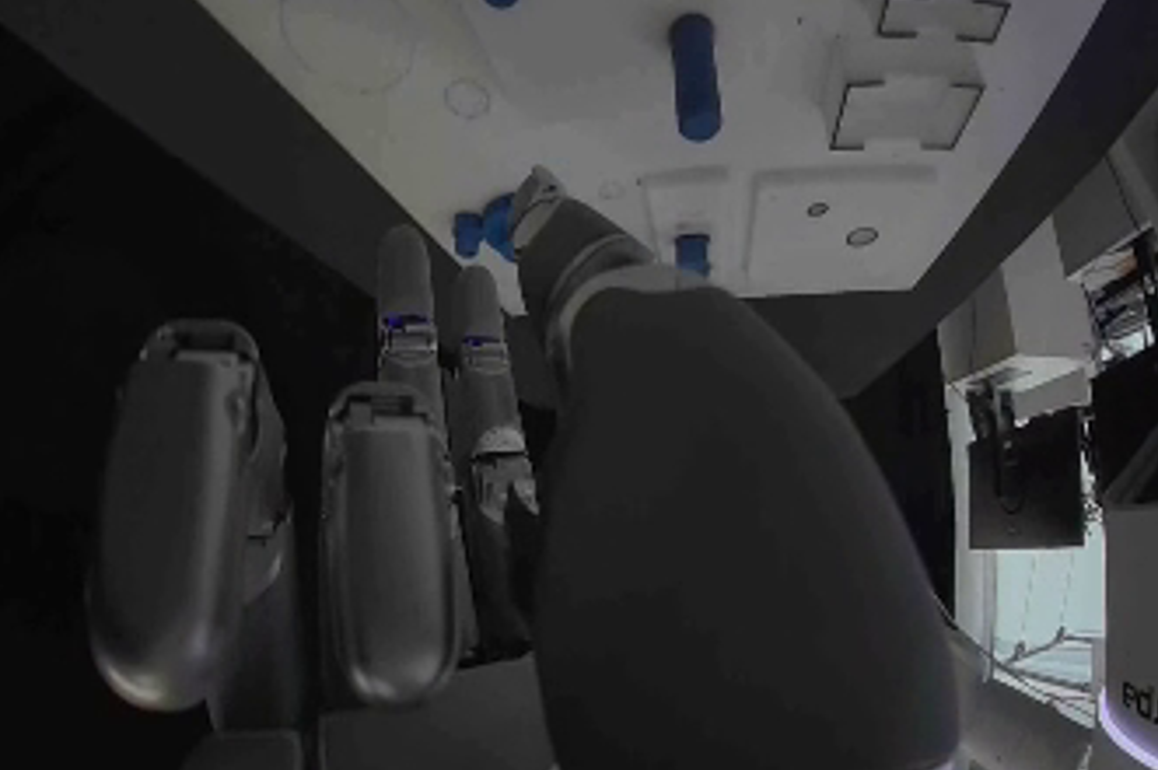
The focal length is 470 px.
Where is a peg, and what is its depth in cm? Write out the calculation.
Pixel: (694, 68)
Endpoints: (689, 14), (701, 140)
Size in pixels = √((701 − 689)² + (140 − 14)²) = 127 px
True size ≈ 4.2 cm
Distance = focal length × true size ÷ size in pixels = 470 × 4.2 ÷ 127 = 15.5 cm
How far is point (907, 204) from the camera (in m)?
0.24
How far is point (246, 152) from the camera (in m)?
0.24
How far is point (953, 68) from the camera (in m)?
0.14
